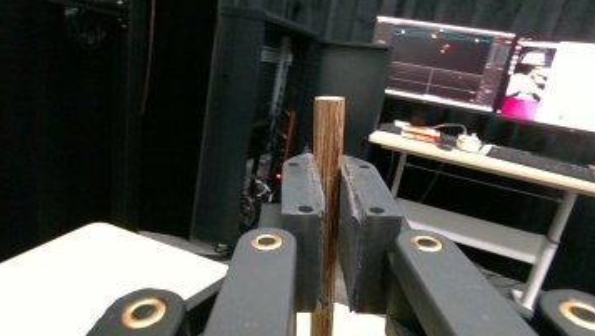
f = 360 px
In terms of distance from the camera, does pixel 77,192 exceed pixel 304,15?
No

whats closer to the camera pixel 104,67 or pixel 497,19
Pixel 104,67

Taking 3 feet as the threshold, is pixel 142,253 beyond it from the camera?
No

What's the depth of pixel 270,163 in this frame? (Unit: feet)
6.9 feet

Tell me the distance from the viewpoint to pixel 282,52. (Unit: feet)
6.6 feet

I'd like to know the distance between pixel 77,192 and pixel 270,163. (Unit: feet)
3.3 feet

